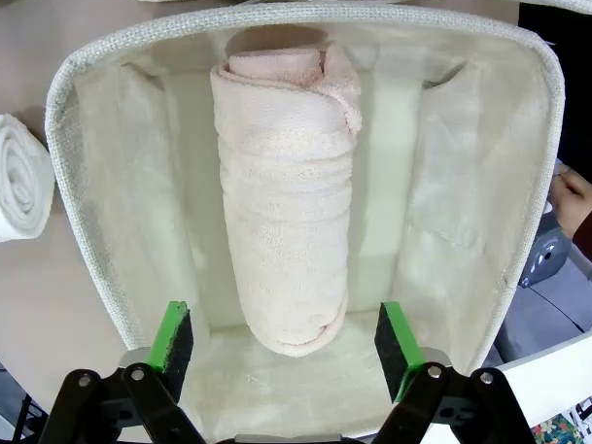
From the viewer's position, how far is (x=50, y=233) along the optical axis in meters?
0.250

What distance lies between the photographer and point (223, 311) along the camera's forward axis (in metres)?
0.314

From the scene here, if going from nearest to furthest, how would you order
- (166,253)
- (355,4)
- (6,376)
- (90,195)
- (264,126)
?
(355,4), (90,195), (264,126), (166,253), (6,376)

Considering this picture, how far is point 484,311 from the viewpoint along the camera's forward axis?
21.0cm

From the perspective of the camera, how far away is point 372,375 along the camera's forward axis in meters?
0.284

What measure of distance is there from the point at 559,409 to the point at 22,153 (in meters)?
1.447

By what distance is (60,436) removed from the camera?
0.061 m

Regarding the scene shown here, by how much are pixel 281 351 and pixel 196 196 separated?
130mm

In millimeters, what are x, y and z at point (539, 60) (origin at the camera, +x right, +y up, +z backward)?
(110, 73, -119)

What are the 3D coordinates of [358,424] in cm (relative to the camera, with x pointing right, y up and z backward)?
(5.2, -16.6, -25.1)

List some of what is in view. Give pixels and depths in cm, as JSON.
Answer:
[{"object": "pale pink towel", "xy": [286, 201], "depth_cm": 18.2}]

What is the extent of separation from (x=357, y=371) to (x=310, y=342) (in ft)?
0.250

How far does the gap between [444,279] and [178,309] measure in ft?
0.692

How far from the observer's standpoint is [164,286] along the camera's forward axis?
0.756 ft

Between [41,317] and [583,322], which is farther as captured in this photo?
[583,322]

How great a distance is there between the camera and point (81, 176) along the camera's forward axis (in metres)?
0.116

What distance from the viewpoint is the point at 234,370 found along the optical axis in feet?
0.954

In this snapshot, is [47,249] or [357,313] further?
[357,313]
